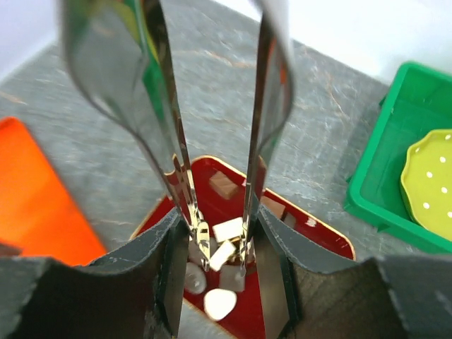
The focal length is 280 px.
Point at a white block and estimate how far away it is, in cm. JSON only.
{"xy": [228, 229], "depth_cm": 33.8}
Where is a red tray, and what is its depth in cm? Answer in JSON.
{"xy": [244, 323], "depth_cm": 31.1}
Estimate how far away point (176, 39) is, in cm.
49.5
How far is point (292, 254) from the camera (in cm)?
8.1
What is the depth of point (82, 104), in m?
0.44
